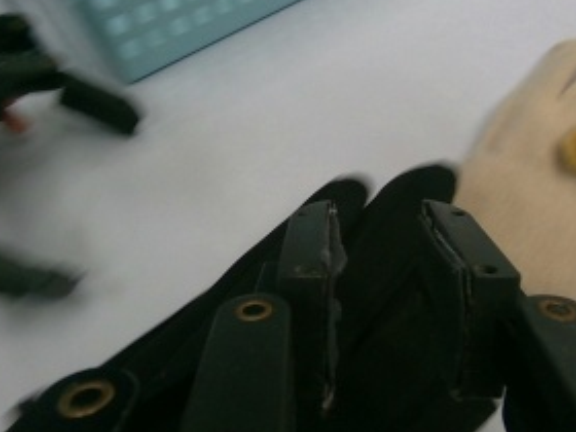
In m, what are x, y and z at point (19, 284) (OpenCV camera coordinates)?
(-0.104, 0.027, 0.187)

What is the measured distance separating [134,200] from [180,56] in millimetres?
103

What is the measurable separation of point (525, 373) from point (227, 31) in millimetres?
274

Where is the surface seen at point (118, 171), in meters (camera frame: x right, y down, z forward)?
(-0.087, -0.023, 0.243)

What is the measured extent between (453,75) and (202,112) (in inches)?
5.67

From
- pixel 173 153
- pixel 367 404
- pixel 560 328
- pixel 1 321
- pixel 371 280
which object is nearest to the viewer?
pixel 560 328

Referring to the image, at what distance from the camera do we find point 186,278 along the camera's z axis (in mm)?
205

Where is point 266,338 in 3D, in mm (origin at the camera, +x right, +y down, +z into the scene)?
(-3, 18, 65)

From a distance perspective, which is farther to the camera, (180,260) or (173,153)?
(173,153)

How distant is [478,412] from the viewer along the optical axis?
15.4cm

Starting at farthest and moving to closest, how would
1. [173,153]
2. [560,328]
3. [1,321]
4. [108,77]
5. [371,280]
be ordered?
[108,77]
[173,153]
[1,321]
[371,280]
[560,328]

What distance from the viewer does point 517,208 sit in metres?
0.174

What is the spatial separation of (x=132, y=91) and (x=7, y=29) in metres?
0.066

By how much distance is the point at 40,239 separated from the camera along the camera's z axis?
0.228m

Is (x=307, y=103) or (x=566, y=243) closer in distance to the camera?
(x=566, y=243)

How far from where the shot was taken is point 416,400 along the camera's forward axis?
159 mm

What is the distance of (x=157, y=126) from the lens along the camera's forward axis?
0.842ft

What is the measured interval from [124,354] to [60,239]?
7.1cm

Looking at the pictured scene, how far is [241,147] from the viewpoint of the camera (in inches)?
9.46

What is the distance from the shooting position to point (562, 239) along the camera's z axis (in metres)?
0.164

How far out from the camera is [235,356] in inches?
2.42

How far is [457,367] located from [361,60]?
22.1cm

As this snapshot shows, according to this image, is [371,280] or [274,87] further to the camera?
[274,87]
